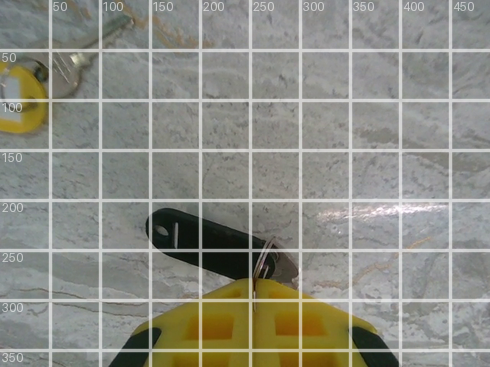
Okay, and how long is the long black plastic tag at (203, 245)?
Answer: 0.042 metres.
